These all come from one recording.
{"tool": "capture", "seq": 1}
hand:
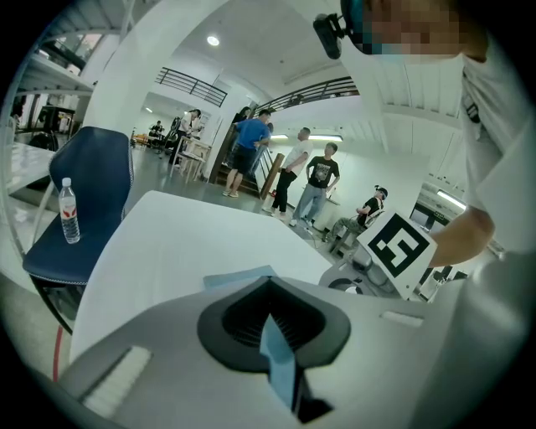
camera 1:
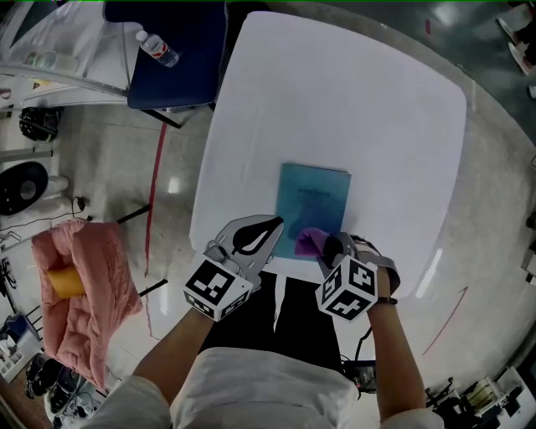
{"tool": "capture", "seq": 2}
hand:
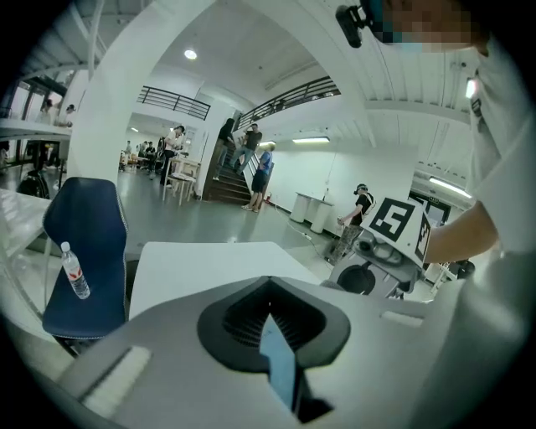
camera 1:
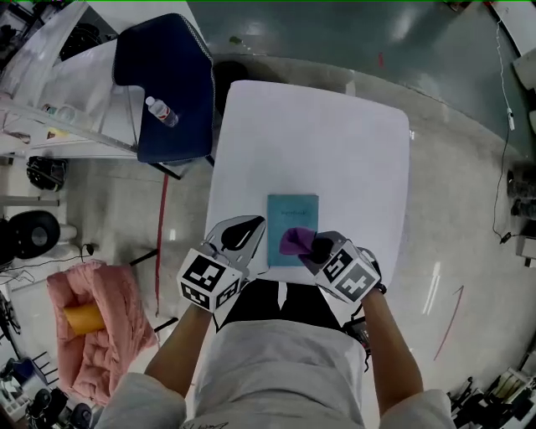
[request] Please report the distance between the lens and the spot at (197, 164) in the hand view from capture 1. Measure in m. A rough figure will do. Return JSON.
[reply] {"result_m": 2.1}
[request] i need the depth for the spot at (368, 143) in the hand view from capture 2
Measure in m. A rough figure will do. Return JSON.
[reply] {"result_m": 2.3}
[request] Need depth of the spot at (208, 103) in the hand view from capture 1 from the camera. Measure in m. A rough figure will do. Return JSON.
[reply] {"result_m": 3.9}
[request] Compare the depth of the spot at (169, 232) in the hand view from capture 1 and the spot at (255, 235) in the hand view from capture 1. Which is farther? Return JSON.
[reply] {"result": "spot at (255, 235) in the hand view from capture 1"}
